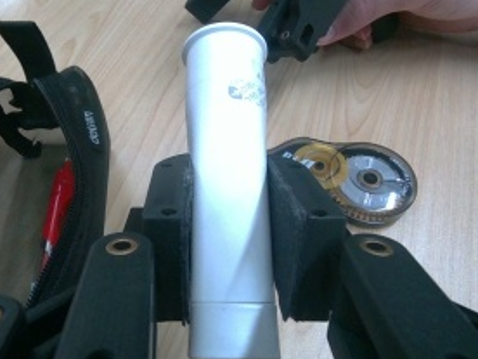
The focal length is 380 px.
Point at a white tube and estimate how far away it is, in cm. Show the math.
Pixel: (227, 182)
Edge pixels: (220, 23), (235, 357)
Size in the image = sqrt((235 - 220)**2 + (357 - 23)**2) = 334 px
Real size ~ 8.7 cm
Depth = focal length * real size / size in the image = 380 * 8.7 / 334 = 9.9 cm
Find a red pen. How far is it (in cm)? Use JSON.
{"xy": [54, 208], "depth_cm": 20.4}
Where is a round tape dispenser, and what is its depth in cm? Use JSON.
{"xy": [354, 179], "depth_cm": 20.4}
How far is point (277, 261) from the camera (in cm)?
9.0
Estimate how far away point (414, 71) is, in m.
0.266
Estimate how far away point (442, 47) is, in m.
0.279
